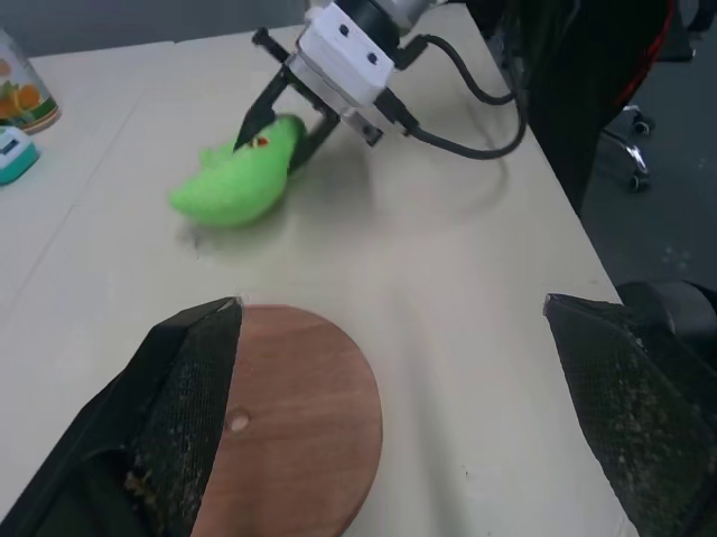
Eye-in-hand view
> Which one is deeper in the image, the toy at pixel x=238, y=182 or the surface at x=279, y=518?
The toy at pixel x=238, y=182 lies farther out.
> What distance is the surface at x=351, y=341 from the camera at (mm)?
Somewhere near 236 millimetres.
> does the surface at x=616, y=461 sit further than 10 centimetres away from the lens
no
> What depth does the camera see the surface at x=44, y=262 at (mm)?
It's roughly 320 millimetres from the lens.
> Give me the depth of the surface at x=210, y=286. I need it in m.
Close to 0.285 metres.
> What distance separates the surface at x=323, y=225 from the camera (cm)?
Looks like 31.0 centimetres.
